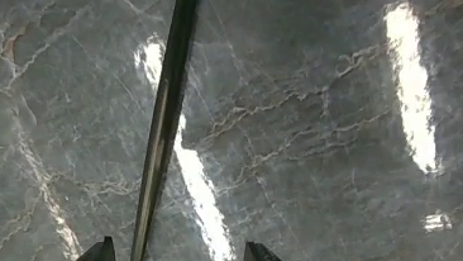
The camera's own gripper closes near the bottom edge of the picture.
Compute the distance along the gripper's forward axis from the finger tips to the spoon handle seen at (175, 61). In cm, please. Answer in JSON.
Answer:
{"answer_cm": 6.0}
